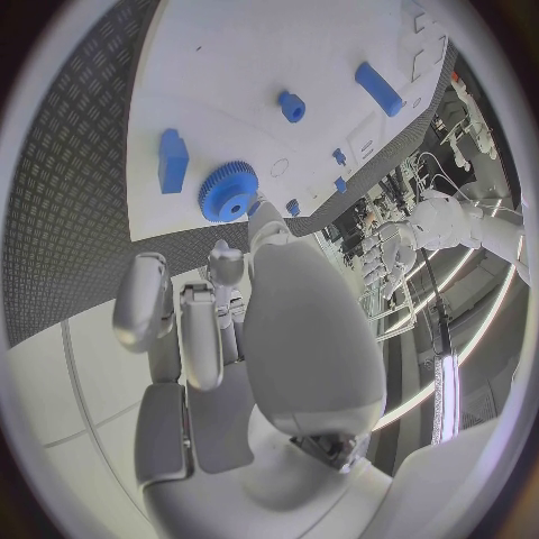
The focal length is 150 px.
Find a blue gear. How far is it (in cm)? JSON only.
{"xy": [225, 195], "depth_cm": 12.3}
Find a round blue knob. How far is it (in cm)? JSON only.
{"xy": [292, 107], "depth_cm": 6.6}
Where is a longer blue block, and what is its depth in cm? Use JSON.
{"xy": [173, 151], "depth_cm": 6.1}
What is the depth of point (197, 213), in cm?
15.2
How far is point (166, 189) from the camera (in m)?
0.07
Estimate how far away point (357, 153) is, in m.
0.20
